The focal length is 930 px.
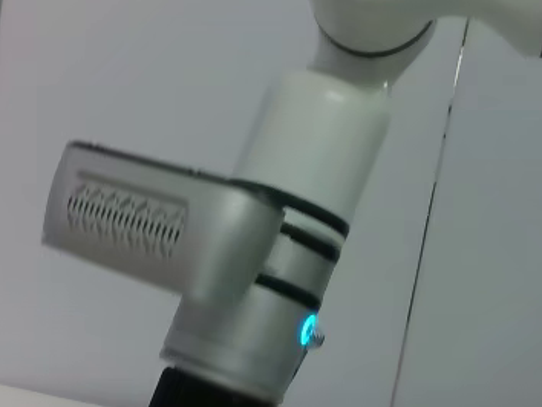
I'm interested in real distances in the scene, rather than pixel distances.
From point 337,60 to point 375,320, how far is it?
1.369 ft

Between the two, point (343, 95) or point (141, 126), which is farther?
point (141, 126)

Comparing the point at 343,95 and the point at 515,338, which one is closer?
the point at 343,95

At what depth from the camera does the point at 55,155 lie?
81.0cm

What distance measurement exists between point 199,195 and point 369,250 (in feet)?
1.482

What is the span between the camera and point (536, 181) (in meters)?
0.772

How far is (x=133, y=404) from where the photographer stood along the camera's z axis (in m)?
0.814

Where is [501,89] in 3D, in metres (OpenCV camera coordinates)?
(0.188, -0.093, 0.771)

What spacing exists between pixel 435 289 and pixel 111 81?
1.072ft

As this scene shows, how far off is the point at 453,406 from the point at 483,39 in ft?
1.008

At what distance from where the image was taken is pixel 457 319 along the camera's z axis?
2.570 ft

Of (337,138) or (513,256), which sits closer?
(337,138)

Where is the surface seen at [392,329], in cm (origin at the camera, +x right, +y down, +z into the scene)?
(10.4, 10.8, 78.9)

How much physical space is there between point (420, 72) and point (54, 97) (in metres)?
0.310

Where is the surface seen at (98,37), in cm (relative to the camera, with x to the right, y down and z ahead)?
(-14.5, -14.0, 80.1)

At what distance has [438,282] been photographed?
784 mm

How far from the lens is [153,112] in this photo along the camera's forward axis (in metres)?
0.799

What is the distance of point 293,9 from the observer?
784 millimetres

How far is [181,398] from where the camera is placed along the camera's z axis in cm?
37.3

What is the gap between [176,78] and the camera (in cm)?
79.6

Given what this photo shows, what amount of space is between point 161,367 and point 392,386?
0.661ft
